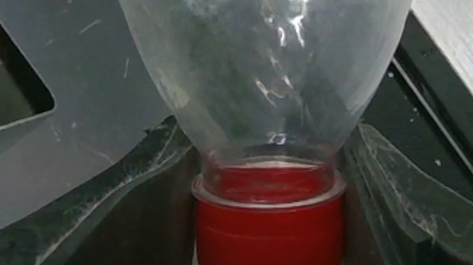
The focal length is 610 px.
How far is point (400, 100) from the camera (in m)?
0.361
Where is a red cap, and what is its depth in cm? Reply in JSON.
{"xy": [270, 250], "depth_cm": 11.0}
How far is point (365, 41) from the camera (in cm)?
12.8
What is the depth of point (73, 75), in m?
0.478
